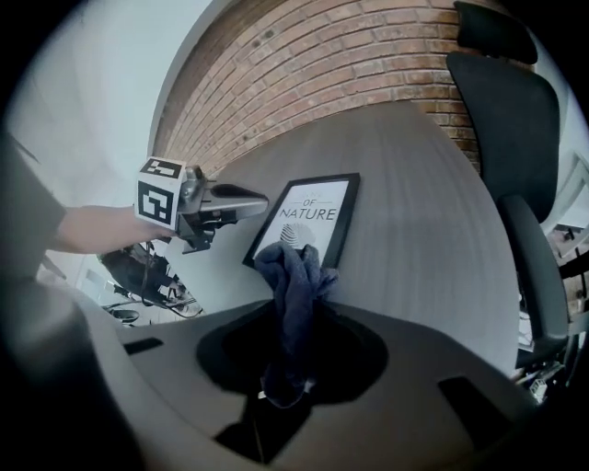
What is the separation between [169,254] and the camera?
573 mm

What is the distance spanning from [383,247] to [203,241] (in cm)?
27.1

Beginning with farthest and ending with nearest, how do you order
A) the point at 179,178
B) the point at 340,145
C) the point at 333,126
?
the point at 333,126
the point at 340,145
the point at 179,178

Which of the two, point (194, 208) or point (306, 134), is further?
point (306, 134)

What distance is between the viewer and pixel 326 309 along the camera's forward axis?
77mm

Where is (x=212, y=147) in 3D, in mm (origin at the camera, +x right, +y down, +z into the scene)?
(-626, -656, 873)

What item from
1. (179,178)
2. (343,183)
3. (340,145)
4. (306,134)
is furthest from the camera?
(306,134)

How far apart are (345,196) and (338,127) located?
361 millimetres

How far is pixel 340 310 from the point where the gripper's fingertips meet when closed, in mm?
48

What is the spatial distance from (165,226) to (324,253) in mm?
216

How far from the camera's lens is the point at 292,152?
0.43m

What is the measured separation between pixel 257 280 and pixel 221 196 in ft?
0.47

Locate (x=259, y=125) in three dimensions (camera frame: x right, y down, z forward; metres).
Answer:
(-0.188, -0.597, 0.643)

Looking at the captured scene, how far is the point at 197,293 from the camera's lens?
0.901ft

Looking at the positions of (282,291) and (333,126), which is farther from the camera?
(333,126)

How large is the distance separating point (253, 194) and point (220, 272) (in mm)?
182

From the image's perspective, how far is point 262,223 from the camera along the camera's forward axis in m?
0.29

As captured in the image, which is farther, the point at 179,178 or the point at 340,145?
the point at 340,145

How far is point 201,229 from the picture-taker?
198 mm

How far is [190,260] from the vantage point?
386 millimetres

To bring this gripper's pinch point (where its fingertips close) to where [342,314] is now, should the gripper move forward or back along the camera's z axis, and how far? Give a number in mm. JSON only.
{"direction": "back", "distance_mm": 37}

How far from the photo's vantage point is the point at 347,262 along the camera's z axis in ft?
0.52

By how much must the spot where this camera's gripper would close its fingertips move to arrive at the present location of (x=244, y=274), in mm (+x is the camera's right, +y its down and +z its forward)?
(-81, 20, 126)

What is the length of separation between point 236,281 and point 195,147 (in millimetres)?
1274

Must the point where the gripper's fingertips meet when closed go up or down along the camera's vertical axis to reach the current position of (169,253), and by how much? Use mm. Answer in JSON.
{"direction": "down", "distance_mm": 53}

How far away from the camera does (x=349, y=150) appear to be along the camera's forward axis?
28.4 centimetres

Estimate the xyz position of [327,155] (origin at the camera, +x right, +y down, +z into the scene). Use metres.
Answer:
(0.083, -0.193, 0.315)
